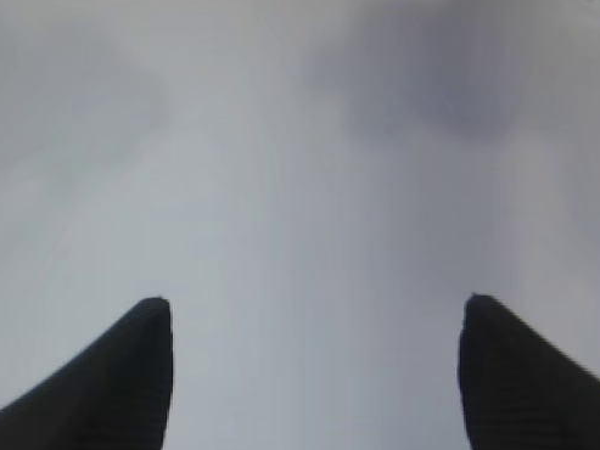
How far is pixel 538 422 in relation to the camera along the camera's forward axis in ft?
0.285

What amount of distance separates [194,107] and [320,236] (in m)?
0.084

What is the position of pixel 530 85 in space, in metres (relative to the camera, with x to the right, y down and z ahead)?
(0.110, -0.066, 0.281)

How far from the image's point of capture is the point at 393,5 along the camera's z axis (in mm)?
274

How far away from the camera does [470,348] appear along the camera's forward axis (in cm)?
11.4

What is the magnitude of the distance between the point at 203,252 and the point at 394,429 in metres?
0.123

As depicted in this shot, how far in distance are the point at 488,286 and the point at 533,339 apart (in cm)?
19.6

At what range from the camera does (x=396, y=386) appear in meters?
0.290

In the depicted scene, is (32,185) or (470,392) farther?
(32,185)

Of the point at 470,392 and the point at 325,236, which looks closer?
the point at 470,392

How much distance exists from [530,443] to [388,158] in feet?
0.657

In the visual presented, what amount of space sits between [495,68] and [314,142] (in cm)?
9.3

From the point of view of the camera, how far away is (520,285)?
29.0cm

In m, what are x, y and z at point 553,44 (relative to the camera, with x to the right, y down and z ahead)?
(0.121, -0.086, 0.280)

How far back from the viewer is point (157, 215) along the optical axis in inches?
10.84

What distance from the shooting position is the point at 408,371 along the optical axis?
290 millimetres

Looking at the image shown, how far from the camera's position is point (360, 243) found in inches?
11.13

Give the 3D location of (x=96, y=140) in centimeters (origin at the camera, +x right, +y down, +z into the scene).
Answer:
(-9.2, -3.8, 27.0)

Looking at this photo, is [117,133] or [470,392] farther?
[117,133]

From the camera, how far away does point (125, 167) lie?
0.272 m

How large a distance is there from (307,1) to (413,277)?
13.9cm
